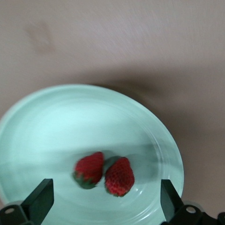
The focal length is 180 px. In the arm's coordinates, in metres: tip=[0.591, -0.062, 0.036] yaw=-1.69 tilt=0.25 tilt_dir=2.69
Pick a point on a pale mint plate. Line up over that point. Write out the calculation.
Pale mint plate: at (61, 122)
Where the gripper would land: (112, 160)
Gap right in the picture ≈ -0.052 m
Gap up in the picture ≈ 0.044 m
Picture right, in the arm's axes = (cos(yaw), sin(yaw)) = (cos(-1.69), sin(-1.69)) = (-0.119, -0.993)
Picture up, in the arm's axes = (-sin(yaw), cos(yaw)) = (0.993, -0.119)
Move = gap right × picture right + gap up × picture up = -0.052 × (-0.119, -0.993) + 0.044 × (0.993, -0.119) = (0.050, 0.046) m
Target = tip + move = (0.591, -0.062) + (0.050, 0.046) = (0.641, -0.016) m
Length of the move = √(0.050² + 0.046²) = 0.068 m
Lined up to begin with (within 0.02 m)? 0.068 ≥ 0.02, so no
